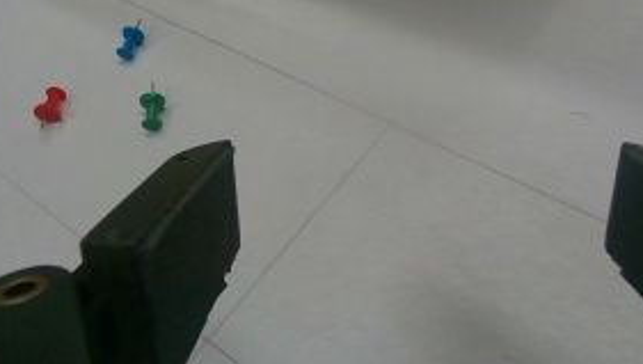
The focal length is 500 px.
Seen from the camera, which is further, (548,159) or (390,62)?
(390,62)

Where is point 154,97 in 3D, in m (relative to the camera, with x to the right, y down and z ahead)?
(-0.062, -0.032, 0.193)

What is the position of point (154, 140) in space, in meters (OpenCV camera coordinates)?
(-0.061, -0.016, 0.190)

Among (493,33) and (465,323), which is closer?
(465,323)

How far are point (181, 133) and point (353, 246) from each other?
81mm

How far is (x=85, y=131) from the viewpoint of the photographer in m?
0.198

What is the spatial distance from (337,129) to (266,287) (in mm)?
62

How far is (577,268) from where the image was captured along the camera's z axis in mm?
138

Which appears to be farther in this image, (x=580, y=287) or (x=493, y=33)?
(x=493, y=33)

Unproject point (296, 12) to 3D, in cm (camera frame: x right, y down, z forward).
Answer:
(-1.1, -7.7, 22.4)

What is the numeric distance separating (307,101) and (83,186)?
0.084 metres

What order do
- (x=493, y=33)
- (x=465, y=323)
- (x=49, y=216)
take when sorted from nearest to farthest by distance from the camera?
1. (x=465, y=323)
2. (x=49, y=216)
3. (x=493, y=33)

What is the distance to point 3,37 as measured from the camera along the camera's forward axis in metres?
0.241

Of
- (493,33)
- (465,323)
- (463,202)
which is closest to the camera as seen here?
(465,323)

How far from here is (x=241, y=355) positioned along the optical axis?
0.140 metres

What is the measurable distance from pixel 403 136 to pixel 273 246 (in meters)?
0.059

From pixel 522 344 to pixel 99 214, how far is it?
0.453 ft

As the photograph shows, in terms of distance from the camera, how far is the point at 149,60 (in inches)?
8.58

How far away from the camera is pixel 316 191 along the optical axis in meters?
0.167

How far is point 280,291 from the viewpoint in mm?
149

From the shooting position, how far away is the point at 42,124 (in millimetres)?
204

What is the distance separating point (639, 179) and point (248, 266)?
0.359 feet

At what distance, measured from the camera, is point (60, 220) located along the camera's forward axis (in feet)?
0.576
